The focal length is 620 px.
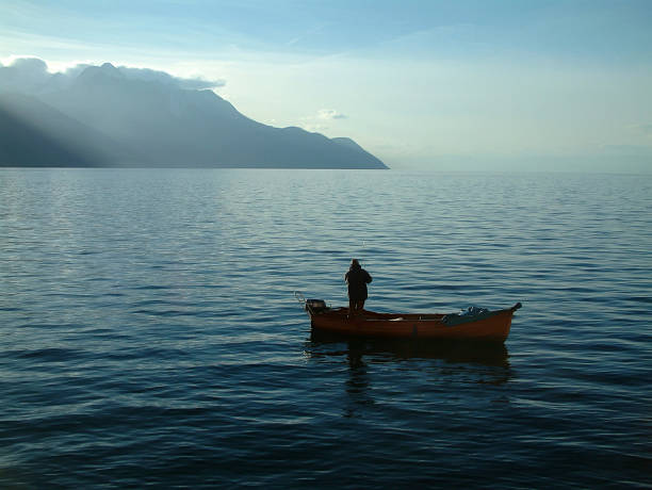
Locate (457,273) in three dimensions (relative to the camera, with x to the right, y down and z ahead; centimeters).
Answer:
(838, 180, 3925)

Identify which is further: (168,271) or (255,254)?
(255,254)

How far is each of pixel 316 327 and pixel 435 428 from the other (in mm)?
10075

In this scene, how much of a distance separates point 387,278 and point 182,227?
33.3m

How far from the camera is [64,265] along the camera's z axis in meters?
41.0

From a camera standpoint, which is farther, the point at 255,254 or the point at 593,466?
the point at 255,254

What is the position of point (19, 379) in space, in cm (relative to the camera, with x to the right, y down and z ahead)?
(-979, 431, 1970)

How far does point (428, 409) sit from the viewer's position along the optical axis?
17.5 metres

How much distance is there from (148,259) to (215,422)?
29.6m

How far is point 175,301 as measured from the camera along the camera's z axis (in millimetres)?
31062

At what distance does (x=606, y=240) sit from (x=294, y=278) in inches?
1273

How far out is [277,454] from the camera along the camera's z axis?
48.5ft

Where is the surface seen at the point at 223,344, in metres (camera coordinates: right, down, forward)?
(-3.98, 3.85, 23.84)

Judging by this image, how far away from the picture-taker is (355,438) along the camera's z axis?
51.3 ft

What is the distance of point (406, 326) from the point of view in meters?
23.9

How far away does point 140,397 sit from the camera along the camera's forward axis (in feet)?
59.7

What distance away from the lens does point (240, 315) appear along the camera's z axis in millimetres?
28469

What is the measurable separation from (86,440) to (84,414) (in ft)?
5.56

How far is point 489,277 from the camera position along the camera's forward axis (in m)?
37.8

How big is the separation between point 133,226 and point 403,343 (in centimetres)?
4761

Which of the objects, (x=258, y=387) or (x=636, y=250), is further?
(x=636, y=250)

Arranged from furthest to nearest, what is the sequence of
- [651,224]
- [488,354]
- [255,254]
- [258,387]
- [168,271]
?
1. [651,224]
2. [255,254]
3. [168,271]
4. [488,354]
5. [258,387]

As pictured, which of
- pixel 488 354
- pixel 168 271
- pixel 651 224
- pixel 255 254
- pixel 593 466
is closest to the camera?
pixel 593 466
